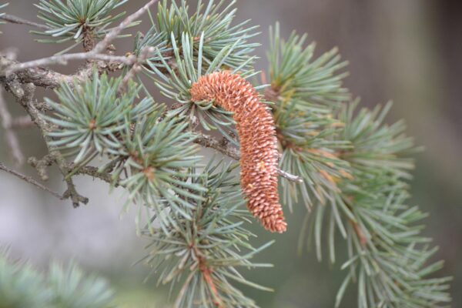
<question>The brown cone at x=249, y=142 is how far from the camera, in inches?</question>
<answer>10.3</answer>
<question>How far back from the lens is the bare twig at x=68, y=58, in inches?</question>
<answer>9.4</answer>
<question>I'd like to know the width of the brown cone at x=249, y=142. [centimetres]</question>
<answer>1.2</answer>
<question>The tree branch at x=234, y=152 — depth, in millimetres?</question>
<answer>286</answer>
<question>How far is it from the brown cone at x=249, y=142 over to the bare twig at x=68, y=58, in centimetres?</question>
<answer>6.2</answer>
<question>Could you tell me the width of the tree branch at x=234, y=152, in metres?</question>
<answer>0.004</answer>
